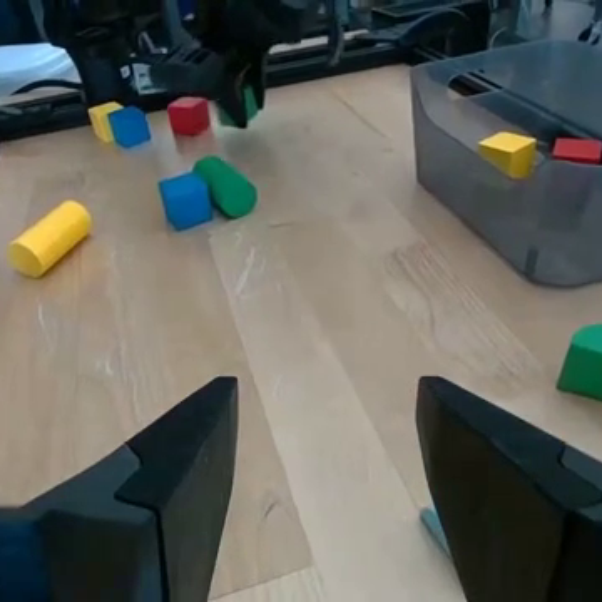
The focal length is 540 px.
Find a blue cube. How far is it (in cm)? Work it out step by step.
Pixel: (183, 191)
Endpoints: (179, 177), (193, 225)
Apparent size = √((193 − 179)² + (225 − 177)²) = 50 px
Real size ≈ 3.7 cm
Distance from the camera = focal length × real size ÷ apparent size = 540 × 3.7 ÷ 50 = 40.0 cm
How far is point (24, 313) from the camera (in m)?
0.355
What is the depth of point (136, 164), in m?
0.523
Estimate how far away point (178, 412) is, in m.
0.087
